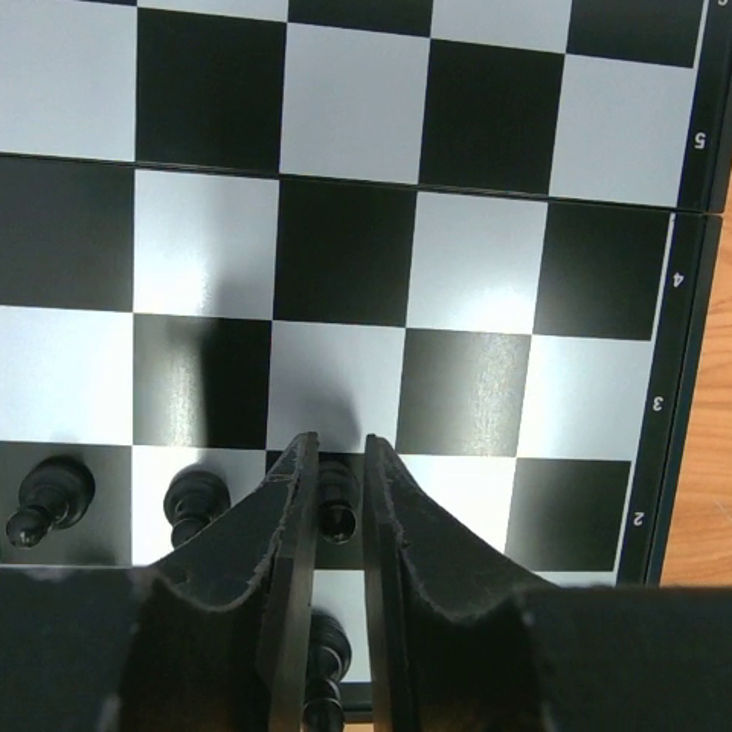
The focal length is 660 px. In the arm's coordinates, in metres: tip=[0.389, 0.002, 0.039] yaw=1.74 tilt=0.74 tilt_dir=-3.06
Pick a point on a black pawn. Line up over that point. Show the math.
Black pawn: pixel (57, 488)
Spot straight below the gripper: (336, 436)
Offset right in the picture ≈ -0.064 m
Offset up in the picture ≈ -0.009 m
Picture right, in the arm's axes = (cos(yaw), sin(yaw)) = (cos(1.74), sin(1.74)) = (-0.168, 0.986)
Picture up, in the arm's axes = (-sin(yaw), cos(yaw)) = (-0.986, -0.168)
Move = offset right × picture right + offset up × picture up = -0.064 × (-0.168, 0.986) + (-0.009) × (-0.986, -0.168) = (0.020, -0.062) m
Target = tip + move = (0.389, 0.002) + (0.020, -0.062) = (0.409, -0.060) m
Distance to move = √(0.020² + (-0.062)²) = 0.065 m
Already lined up (within 0.02 m)? 0.065 ≥ 0.02, so no
